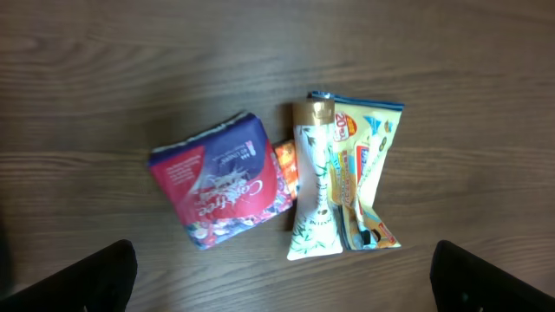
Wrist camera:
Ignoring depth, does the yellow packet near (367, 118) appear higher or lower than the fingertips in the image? Higher
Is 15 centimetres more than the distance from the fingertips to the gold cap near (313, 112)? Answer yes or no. No
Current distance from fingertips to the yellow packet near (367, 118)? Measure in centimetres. 30.4 centimetres
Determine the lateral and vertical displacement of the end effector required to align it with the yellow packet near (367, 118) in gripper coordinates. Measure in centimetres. Right by 11.4 centimetres, down by 4.3 centimetres
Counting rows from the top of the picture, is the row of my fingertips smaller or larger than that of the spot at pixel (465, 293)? Smaller
